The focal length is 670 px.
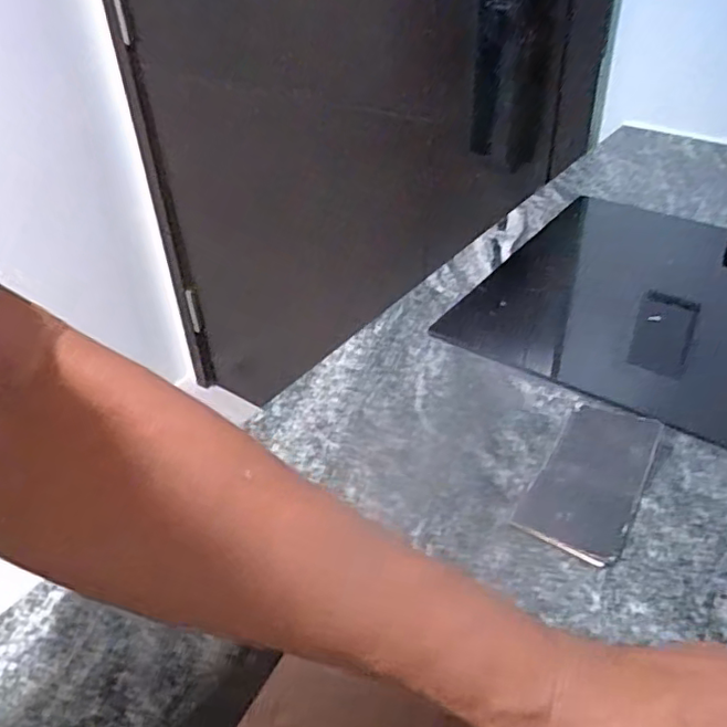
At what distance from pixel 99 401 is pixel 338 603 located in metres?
0.107

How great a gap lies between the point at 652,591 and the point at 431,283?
0.995ft

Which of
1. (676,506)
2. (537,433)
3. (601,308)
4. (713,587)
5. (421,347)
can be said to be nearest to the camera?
(713,587)

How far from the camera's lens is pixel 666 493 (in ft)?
1.216

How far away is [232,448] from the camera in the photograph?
235mm

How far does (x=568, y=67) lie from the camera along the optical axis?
1097 mm

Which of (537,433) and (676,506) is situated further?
(537,433)

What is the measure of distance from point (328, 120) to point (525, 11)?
0.339m

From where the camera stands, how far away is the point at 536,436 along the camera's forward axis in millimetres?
408

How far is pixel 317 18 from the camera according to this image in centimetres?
77.4

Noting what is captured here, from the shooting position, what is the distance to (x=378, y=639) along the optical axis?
0.228m

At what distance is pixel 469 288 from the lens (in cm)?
55.2

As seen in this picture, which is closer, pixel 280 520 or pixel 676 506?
pixel 280 520

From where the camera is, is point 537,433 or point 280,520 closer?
point 280,520

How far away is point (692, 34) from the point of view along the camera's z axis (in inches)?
38.67

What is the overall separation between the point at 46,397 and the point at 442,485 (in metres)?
0.229

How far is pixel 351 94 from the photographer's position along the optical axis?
1.010 m

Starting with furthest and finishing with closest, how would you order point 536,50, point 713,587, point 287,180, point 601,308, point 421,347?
1. point 287,180
2. point 536,50
3. point 601,308
4. point 421,347
5. point 713,587

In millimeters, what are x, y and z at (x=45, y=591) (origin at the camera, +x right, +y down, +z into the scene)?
(-160, 115, 336)

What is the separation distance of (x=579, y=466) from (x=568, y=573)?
0.240ft

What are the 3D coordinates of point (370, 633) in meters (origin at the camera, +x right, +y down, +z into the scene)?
(0.002, 0.092, 0.228)

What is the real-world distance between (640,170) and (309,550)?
0.643 m

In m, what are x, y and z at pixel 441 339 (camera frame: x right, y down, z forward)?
(0.057, -0.017, 0.490)
